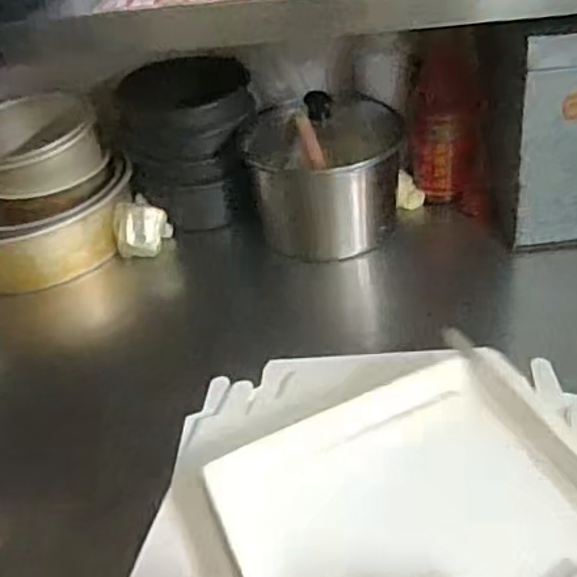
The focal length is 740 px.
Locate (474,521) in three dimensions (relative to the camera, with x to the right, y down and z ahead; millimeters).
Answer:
(138, 172, 548)

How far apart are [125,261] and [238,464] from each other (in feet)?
1.394

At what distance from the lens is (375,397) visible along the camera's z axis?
596 mm

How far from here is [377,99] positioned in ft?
2.954

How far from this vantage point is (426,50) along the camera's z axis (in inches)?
32.95

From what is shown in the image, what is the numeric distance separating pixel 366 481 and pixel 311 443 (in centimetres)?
5.0

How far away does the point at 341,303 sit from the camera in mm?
946

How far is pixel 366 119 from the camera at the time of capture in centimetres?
86.3

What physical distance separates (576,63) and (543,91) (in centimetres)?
3.9

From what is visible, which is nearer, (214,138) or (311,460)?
(311,460)

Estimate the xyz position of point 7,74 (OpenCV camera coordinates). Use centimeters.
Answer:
(-35.4, -27.2, 95.9)

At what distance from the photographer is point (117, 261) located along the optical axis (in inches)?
36.16

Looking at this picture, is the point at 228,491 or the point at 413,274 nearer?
the point at 228,491

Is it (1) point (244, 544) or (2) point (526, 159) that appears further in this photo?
(2) point (526, 159)

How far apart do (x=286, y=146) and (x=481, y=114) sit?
24.0 cm

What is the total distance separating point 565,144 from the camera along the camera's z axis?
739 mm

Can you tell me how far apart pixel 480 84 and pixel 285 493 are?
0.545 meters

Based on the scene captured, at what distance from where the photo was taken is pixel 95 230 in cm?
87.9

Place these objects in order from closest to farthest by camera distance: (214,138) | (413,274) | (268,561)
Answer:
1. (268,561)
2. (214,138)
3. (413,274)

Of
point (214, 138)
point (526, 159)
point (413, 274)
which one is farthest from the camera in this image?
point (413, 274)

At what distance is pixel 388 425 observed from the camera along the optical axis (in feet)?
1.910

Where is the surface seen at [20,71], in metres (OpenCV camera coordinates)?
(-0.338, -0.276, 0.959)

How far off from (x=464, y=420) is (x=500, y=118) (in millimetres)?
423
